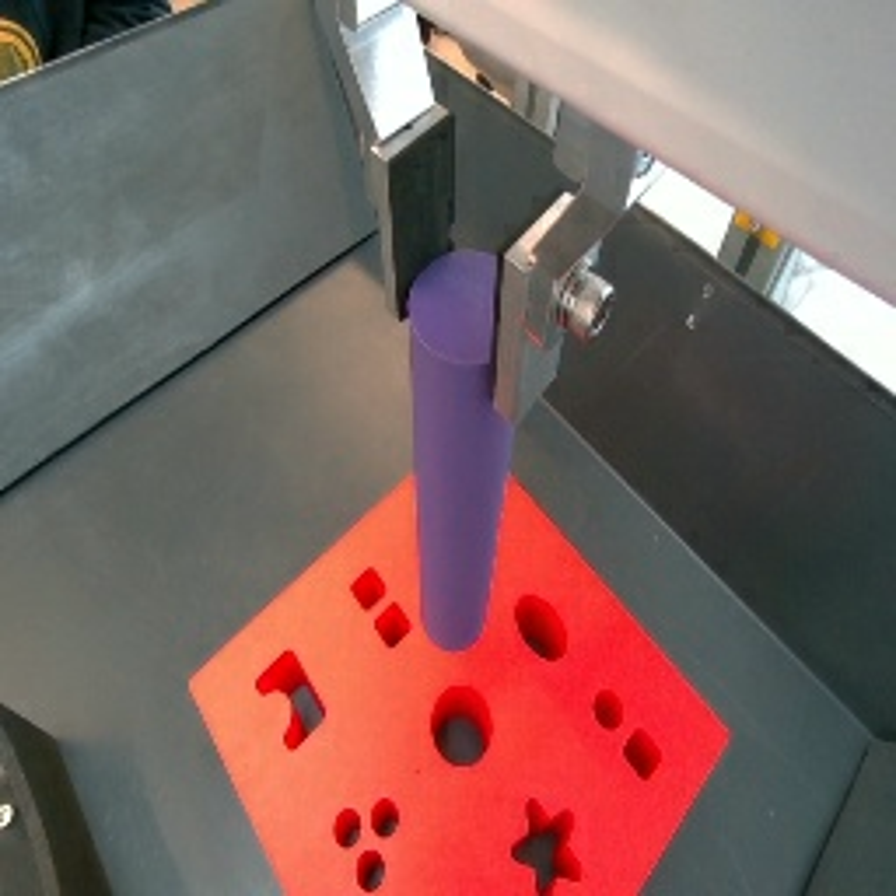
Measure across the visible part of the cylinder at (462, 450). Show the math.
Physical size: about 3.0 cm
Edges: (413, 453), (508, 449)
Size in pixels = sqrt((508 - 413)^2 + (453 - 449)^2) = 95 px
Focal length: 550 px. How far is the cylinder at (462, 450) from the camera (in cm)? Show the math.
Distance from the camera = focal length * physical size / size in pixels = 550 * 3.0 / 95 = 17.4 cm
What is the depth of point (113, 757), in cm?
35.0
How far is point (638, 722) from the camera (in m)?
0.32
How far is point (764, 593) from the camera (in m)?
0.39
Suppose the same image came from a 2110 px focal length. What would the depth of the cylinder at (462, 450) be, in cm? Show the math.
Distance from the camera = focal length * physical size / size in pixels = 2110 * 3.0 / 95 = 66.6 cm
